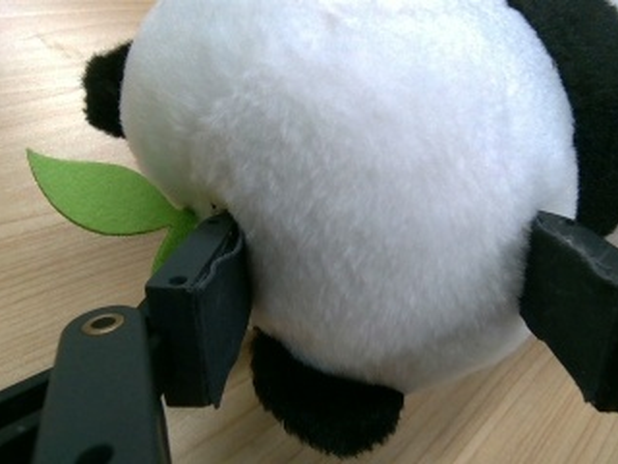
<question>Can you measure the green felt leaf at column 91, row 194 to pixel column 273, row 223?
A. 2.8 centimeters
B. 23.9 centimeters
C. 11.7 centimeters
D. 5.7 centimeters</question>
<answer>C.</answer>
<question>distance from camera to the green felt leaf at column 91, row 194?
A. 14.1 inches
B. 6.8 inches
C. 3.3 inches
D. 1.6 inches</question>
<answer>B.</answer>
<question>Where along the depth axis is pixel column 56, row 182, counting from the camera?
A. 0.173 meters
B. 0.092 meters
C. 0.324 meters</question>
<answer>A.</answer>
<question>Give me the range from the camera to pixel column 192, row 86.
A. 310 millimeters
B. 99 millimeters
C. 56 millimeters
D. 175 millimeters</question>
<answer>B.</answer>
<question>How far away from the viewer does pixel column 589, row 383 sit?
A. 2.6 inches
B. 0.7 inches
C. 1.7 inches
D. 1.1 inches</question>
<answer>A.</answer>
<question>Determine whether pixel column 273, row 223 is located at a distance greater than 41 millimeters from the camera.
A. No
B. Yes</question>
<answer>B.</answer>
